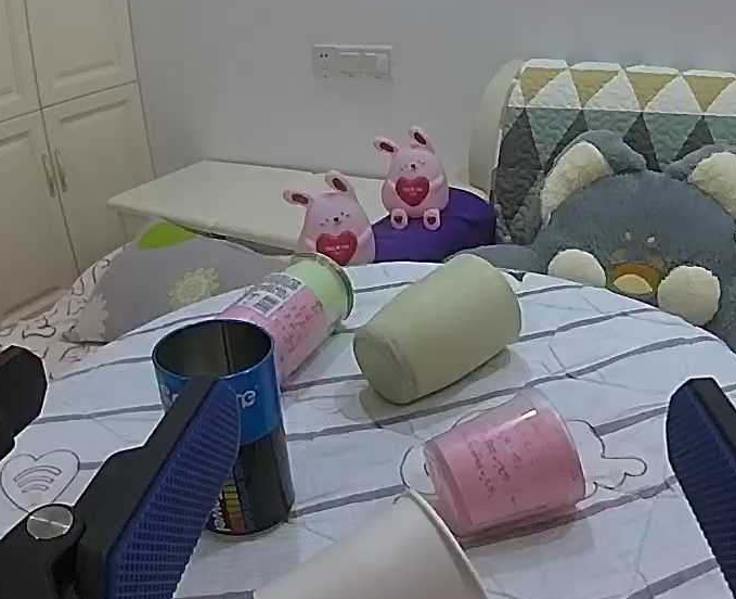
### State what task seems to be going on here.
The gripper seems to be about to pick up or tidy the containers on the table.

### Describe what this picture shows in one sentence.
A gripper reaches over a round table with a striped cloth holding several cups and cans, with pink bunny figures and a grey plush toy in the background.

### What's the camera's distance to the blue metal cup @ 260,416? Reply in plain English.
The picture puts the blue metal cup @ 260,416 at a depth of 328 mm.

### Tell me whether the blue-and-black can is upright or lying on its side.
It is standing upright.

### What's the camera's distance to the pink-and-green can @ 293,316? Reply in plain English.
Relative to the camera, the pink-and-green can @ 293,316 sits at a depth of 469 mm.

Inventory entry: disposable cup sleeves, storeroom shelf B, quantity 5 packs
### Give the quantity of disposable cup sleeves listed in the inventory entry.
5 packs

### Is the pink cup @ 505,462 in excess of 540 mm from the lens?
No

